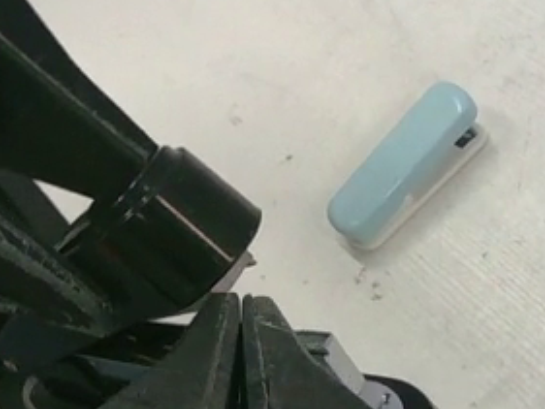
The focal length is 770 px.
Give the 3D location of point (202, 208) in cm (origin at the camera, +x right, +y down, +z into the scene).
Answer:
(-1.3, 0.1, 14.6)

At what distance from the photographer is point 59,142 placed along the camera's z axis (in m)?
0.169

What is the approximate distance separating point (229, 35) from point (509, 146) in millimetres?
223

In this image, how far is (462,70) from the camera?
48.1cm

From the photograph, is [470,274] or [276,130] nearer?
[470,274]

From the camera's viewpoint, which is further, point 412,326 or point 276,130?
point 276,130

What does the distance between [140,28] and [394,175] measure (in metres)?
0.275

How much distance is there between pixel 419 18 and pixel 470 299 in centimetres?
19.3

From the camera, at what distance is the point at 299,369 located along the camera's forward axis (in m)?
0.101

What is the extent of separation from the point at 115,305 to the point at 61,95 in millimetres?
48

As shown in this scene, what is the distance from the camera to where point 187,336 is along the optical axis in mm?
116

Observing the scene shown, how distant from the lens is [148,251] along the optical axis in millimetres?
147

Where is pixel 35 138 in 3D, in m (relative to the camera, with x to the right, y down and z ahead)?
(-0.053, -0.015, 0.170)

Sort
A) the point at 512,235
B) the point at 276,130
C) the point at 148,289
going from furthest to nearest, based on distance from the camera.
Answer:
the point at 276,130
the point at 512,235
the point at 148,289

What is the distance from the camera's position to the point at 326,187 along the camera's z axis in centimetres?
48.8

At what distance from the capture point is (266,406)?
89mm

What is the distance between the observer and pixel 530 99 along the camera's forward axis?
45.7cm

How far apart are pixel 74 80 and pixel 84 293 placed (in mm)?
49

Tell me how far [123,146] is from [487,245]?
309 millimetres

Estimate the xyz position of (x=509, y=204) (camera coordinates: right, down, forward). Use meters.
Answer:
(0.135, 0.000, 0.439)

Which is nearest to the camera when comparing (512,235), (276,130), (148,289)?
(148,289)

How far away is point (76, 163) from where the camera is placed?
170 mm
